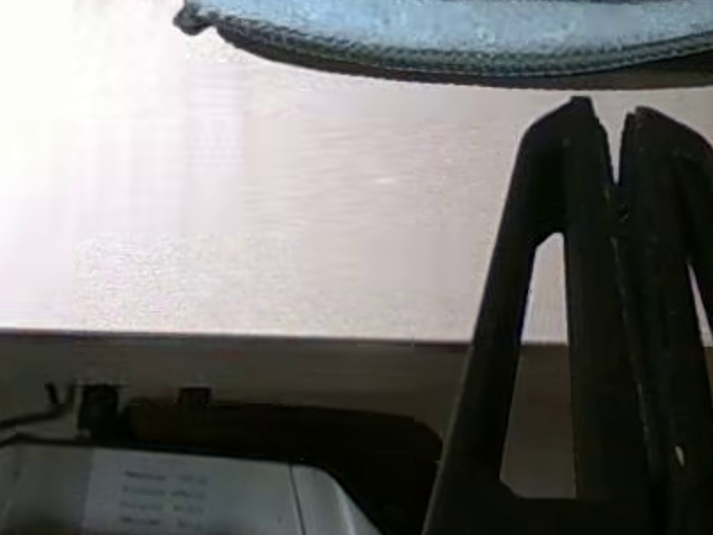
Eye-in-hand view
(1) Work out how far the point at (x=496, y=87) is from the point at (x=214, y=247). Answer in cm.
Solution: 7.7 cm
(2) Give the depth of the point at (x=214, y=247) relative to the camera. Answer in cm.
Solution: 27.9 cm
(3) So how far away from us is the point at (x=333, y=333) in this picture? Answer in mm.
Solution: 267 mm
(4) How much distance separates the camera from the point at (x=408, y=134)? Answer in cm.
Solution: 27.3 cm
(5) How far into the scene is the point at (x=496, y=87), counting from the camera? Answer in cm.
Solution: 27.0 cm
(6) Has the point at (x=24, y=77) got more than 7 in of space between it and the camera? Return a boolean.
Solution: true
